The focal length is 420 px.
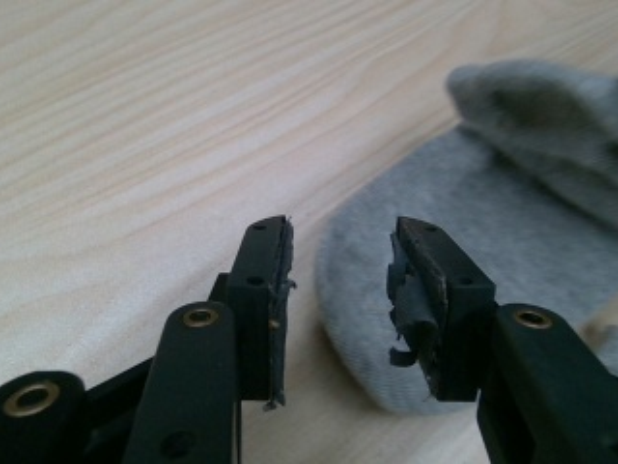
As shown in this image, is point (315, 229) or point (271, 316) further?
point (315, 229)

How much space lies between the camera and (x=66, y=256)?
0.437 ft

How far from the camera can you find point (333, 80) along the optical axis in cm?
18.8

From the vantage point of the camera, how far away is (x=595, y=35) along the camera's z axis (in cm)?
23.2

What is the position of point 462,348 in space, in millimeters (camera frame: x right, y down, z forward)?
(26, 20, 72)

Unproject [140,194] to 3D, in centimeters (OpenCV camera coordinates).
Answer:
(-6.0, -1.3, 14.8)

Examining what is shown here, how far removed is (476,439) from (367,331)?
4.4 centimetres

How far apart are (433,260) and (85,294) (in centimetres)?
10.5

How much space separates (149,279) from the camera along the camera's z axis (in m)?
0.13

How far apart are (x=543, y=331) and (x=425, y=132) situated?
0.13 meters

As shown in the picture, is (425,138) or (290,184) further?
(425,138)

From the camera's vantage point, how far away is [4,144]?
15.0cm

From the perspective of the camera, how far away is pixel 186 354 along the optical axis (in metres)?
0.06

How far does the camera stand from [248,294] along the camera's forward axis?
72mm

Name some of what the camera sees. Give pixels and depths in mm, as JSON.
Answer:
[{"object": "folded sock", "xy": [512, 231], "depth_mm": 152}]

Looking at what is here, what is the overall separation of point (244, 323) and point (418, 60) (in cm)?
17.5

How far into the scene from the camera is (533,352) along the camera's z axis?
59mm
